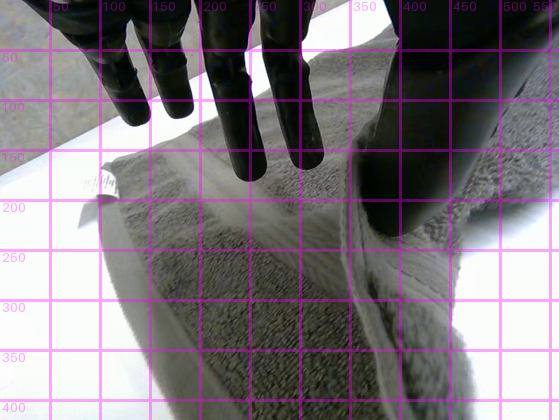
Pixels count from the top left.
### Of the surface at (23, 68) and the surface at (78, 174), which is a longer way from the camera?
The surface at (23, 68), I'd say.

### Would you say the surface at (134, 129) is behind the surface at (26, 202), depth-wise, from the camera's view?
Yep

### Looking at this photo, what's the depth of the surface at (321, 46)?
The camera is 60.9 centimetres from the surface at (321, 46).

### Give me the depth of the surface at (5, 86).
Estimated at 53.6 centimetres.

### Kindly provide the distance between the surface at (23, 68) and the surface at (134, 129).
I'd say 19.5 centimetres.

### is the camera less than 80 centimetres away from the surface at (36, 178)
Yep

